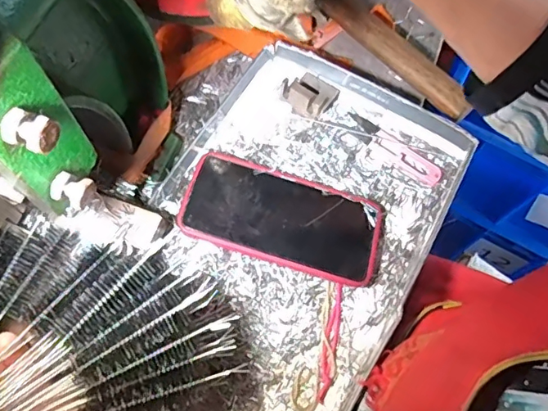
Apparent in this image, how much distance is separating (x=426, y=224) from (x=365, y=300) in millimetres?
88

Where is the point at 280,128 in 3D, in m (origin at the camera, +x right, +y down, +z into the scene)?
(0.007, -0.072, 0.473)

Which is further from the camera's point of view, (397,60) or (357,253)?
(397,60)

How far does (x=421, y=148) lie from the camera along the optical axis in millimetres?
477

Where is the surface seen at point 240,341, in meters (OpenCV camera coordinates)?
(-0.025, 0.104, 0.401)

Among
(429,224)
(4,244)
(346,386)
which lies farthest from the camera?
(429,224)

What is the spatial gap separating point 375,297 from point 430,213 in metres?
0.092

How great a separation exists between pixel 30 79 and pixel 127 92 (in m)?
0.219

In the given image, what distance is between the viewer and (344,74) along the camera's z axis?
471 mm

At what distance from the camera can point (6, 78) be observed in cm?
18.7

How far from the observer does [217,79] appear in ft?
1.639

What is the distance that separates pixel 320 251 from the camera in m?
0.416

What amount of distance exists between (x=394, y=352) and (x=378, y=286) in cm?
6.0

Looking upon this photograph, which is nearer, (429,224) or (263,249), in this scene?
(263,249)

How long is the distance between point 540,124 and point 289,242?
0.201m

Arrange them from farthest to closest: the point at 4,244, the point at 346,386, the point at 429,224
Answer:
the point at 429,224
the point at 346,386
the point at 4,244

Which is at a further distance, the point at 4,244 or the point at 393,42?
the point at 393,42

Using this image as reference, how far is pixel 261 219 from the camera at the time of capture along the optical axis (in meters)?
0.416

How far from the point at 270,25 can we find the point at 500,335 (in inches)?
9.58

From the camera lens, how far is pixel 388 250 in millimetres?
440

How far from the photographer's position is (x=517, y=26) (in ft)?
0.988

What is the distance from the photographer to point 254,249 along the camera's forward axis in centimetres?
40.6

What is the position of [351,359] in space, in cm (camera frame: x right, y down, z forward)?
(6.0, 11.9, 40.5)
